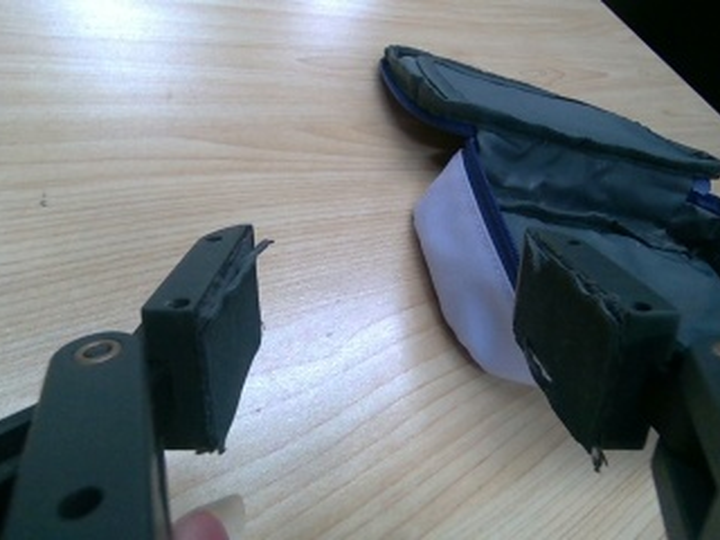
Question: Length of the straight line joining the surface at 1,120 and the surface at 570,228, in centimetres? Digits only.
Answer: 27.0

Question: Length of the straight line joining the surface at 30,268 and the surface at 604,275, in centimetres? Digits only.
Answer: 16.3

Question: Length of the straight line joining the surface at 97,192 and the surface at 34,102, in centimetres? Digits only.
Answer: 5.0

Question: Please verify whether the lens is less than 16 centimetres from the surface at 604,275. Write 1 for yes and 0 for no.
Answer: 1

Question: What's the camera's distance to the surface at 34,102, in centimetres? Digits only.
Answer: 19.0

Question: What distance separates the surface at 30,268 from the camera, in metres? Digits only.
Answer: 0.154

